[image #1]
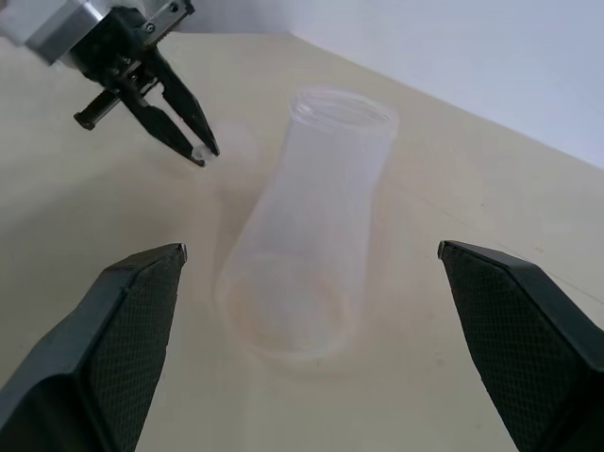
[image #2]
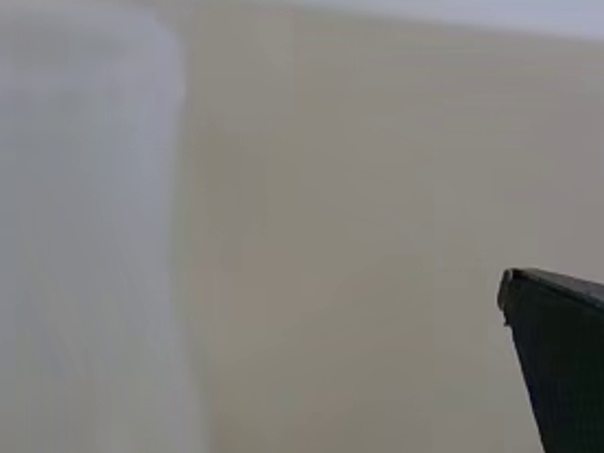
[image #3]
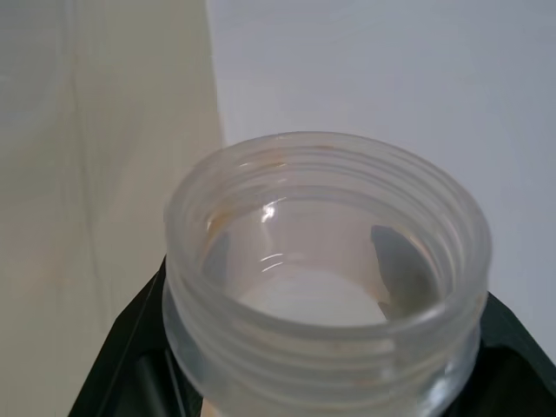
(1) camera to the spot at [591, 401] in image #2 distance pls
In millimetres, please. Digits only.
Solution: 88
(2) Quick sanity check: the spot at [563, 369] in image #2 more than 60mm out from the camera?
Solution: Yes
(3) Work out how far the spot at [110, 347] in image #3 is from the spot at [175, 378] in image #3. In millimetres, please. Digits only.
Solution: 13
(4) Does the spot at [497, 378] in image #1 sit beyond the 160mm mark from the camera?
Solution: No
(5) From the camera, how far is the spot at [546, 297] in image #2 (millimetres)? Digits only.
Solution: 99
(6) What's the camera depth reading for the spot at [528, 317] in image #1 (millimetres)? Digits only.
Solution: 65
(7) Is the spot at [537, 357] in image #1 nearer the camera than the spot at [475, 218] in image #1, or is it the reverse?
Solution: spot at [537, 357] in image #1
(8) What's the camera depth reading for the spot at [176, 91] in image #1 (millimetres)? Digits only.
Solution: 245
